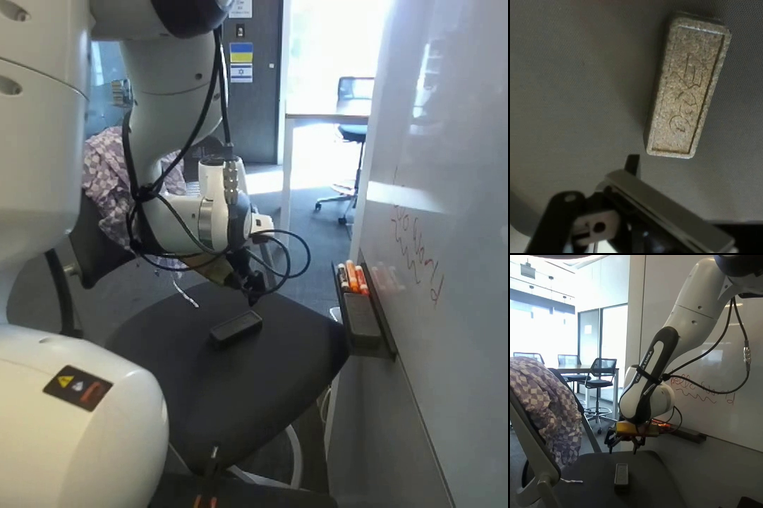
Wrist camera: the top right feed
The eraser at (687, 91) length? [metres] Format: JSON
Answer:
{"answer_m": 0.127}
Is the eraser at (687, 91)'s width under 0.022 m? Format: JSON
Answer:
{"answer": false}
